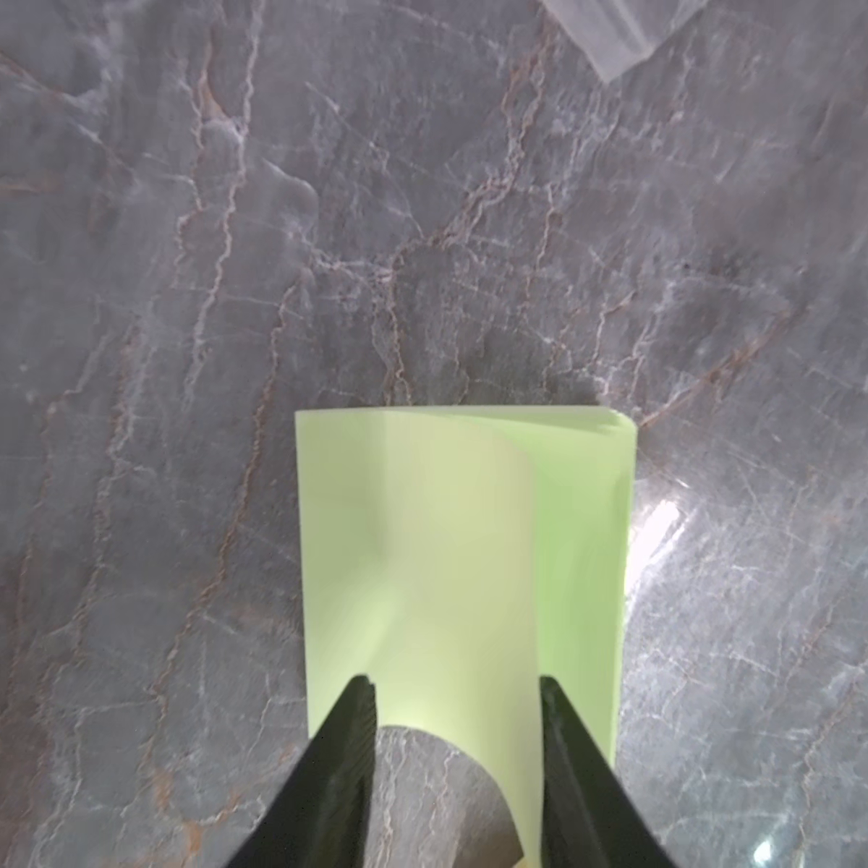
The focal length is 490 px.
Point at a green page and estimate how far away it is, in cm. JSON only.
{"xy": [432, 565], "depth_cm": 12.3}
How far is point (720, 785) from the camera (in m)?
0.136
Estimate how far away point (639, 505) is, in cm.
12.3
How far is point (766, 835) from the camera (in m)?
0.139
